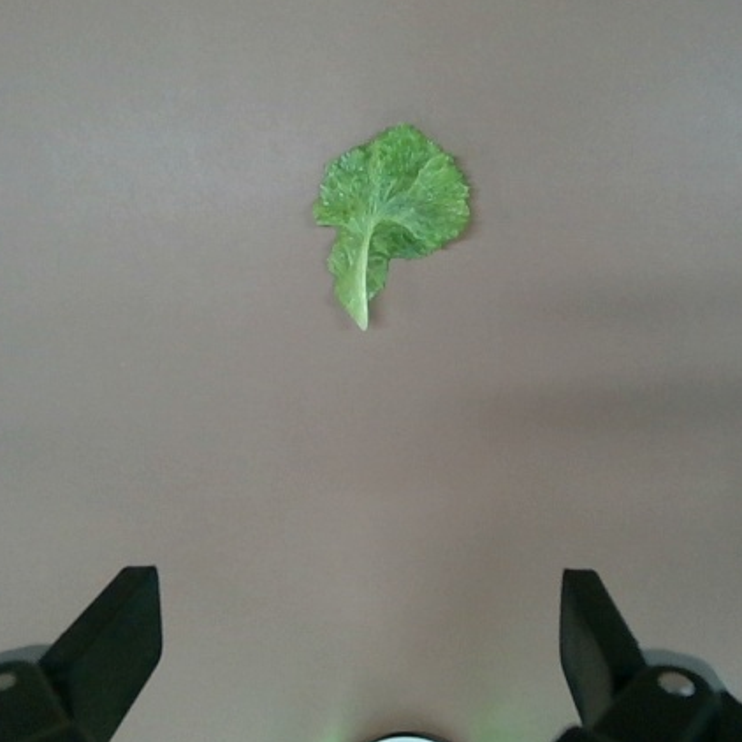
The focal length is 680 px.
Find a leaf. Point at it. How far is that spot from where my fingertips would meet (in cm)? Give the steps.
Where the fingertips would meet: at (360, 608), depth ≈ 16.4 cm
Leaf: at (394, 192), depth ≈ 57.7 cm
Forward = object depth - fingertip depth = 57.7 - 16.4 = 41.3 cm
Right of the fingertips ≈ 0.3 cm
Down from the fingertips ≈ -19.6 cm
Total distance = sqrt(forward^2 + right^2 + down^2) = sqrt(41.3^2 + 0.3^2 + (-19.6)^2) = 45.7 cm
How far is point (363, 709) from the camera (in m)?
0.691
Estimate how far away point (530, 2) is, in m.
0.556
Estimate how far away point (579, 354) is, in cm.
61.2
